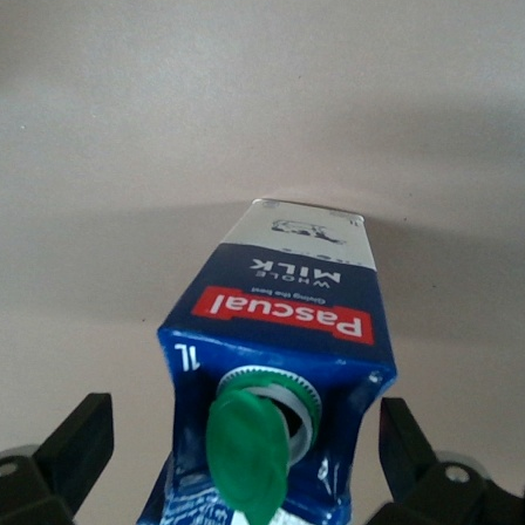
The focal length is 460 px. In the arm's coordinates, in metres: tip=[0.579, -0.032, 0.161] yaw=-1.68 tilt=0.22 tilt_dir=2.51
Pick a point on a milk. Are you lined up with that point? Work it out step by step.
Milk: pixel (277, 374)
Where the gripper would land: (247, 421)
Error right in the picture ≈ 0.014 m
Error up in the picture ≈ 0.036 m
Picture right, in the arm's axes = (cos(yaw), sin(yaw)) = (cos(-1.68), sin(-1.68)) = (-0.109, -0.994)
Picture up, in the arm's axes = (-sin(yaw), cos(yaw)) = (0.994, -0.109)
Move = error right × picture right + error up × picture up = 0.014 × (-0.109, -0.994) + 0.036 × (0.994, -0.109) = (0.034, -0.018) m
New position = tip + move = (0.579, -0.032) + (0.034, -0.018) = (0.613, -0.050) m
Length of the move = √(0.034² + (-0.018)²) = 0.038 m
Lined up (within 0.02 m)? 0.038 ≥ 0.02, so no
